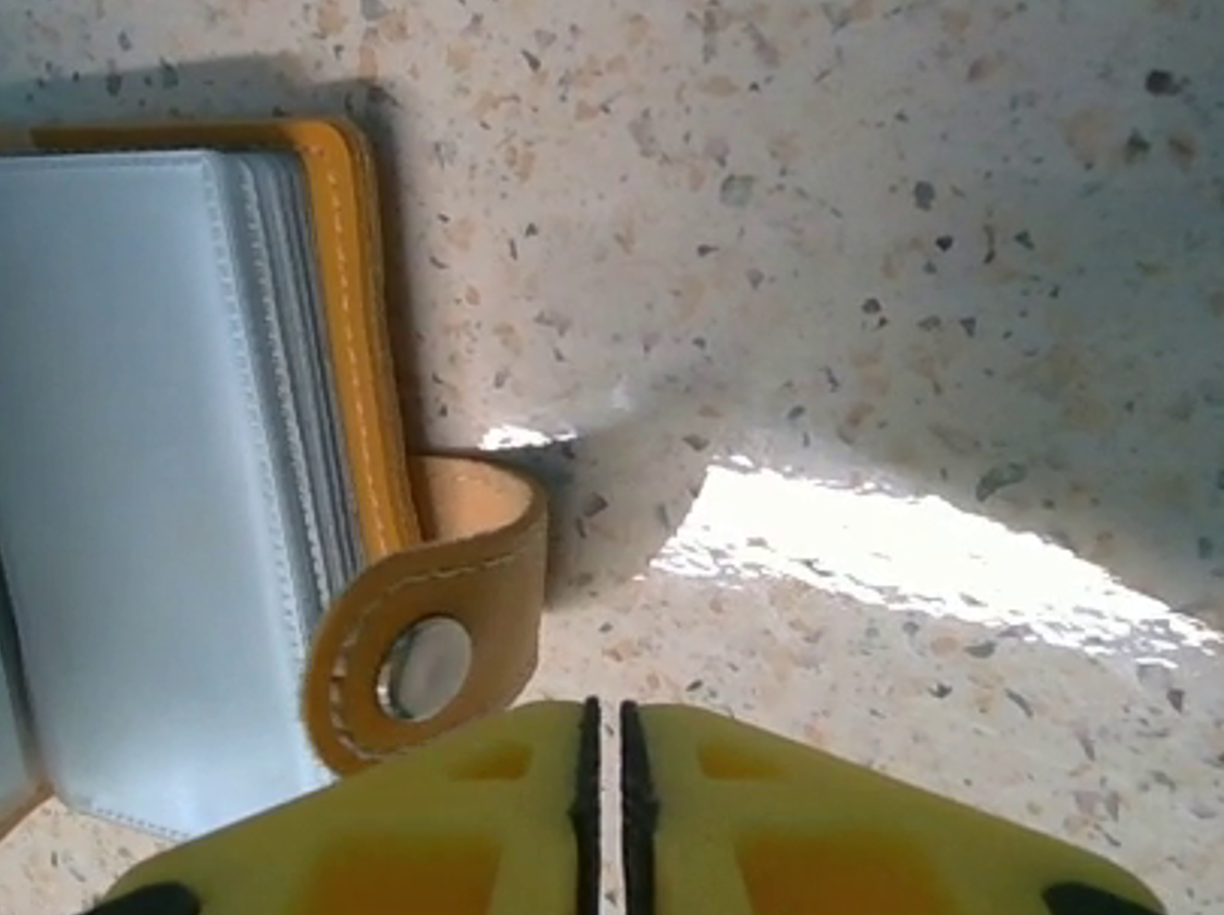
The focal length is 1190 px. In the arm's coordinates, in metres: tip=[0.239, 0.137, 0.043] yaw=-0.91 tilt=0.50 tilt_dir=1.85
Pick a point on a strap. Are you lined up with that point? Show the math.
Strap: pixel (415, 626)
Going straight down, the gripper lands at: (768, 562)
Gap right in the image: about -0.023 m
Gap up in the image: about 0.003 m
Image right, in the arm's axes = (cos(yaw), sin(yaw)) = (cos(-0.91), sin(-0.91)) = (0.614, -0.790)
Image up, in the arm's axes = (-sin(yaw), cos(yaw)) = (0.790, 0.614)
Move = gap right * image right + gap up * image up = -0.023 * (0.614, -0.790) + 0.003 * (0.790, 0.614) = (-0.012, 0.020) m
Target = tip + move = (0.239, 0.137) + (-0.012, 0.020) = (0.227, 0.157) m
Length of the move = sqrt((-0.012)^2 + 0.020^2) = 0.023 m
Lined up (within 0.02 m)? 0.023 >= 0.02, so no
